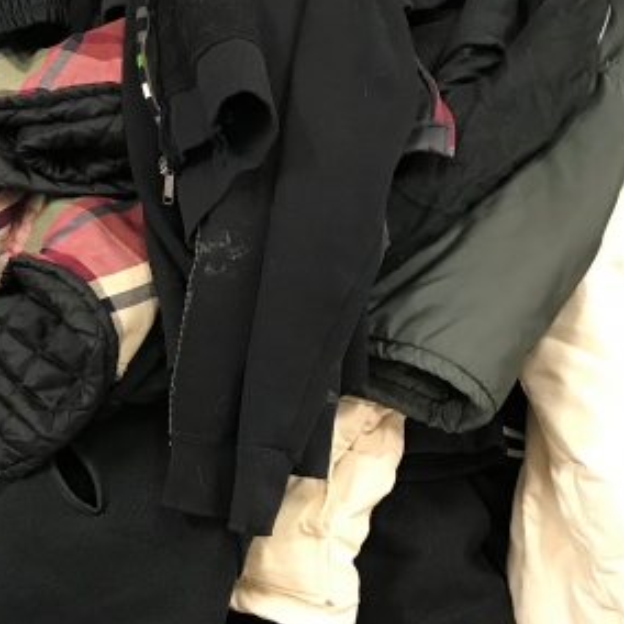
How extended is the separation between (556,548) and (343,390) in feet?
0.76

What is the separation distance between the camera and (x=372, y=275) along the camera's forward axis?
27.9 inches

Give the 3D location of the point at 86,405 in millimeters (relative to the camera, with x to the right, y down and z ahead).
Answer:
(-144, 60, 731)

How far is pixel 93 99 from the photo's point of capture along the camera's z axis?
2.58 ft

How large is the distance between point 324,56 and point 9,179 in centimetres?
24

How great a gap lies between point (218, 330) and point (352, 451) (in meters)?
0.16

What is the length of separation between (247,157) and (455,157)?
0.54 ft

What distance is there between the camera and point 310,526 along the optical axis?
81 centimetres

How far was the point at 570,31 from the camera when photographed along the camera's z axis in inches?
32.4

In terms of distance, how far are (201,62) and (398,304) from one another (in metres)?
0.21

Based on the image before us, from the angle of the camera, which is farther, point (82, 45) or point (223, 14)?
point (82, 45)

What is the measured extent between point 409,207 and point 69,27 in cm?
33

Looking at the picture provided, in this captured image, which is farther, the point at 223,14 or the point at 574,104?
the point at 574,104

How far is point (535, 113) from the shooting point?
80 cm

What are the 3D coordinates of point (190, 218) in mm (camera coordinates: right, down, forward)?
(-75, -57, 699)

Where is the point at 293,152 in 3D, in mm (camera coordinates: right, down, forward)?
(-11, -98, 701)

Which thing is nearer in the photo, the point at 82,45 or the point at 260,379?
the point at 260,379

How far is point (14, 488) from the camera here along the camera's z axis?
793 mm

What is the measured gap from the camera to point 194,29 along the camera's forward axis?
0.68 m

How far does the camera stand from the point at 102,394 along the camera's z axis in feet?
2.40

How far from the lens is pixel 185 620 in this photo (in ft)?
2.58
